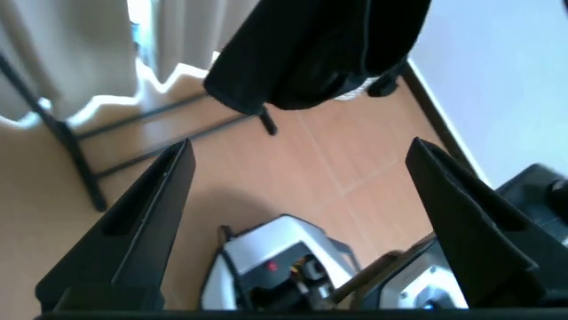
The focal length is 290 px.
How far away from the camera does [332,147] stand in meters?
1.465

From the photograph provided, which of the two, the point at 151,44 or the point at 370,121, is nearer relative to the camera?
the point at 151,44

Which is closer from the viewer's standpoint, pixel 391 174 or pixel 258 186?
pixel 258 186

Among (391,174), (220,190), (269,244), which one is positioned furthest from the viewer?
(391,174)

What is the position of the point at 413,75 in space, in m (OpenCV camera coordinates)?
(0.810, -0.523, 1.773)

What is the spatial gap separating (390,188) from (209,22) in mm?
1151

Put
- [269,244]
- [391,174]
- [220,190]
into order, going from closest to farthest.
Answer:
[269,244] < [220,190] < [391,174]

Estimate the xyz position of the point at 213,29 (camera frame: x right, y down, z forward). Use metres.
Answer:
(-0.251, -0.486, 1.080)

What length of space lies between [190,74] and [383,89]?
0.903 m

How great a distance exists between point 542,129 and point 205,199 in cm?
157.5

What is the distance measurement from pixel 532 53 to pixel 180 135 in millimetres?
1584

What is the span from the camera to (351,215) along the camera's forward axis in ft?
4.532

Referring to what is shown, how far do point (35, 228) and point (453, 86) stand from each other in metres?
1.999

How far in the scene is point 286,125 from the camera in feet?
4.631

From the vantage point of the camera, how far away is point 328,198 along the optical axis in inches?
53.93

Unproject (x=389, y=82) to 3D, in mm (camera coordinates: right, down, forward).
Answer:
(503, -363, 1346)

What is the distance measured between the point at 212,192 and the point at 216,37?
25.23 inches

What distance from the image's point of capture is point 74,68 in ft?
2.989

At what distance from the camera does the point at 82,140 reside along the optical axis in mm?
1077

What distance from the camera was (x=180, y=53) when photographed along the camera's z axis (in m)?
1.188

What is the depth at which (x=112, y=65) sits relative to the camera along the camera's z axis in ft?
3.235

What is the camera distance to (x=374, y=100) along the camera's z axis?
167.5cm

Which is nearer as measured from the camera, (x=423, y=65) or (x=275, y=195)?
(x=275, y=195)
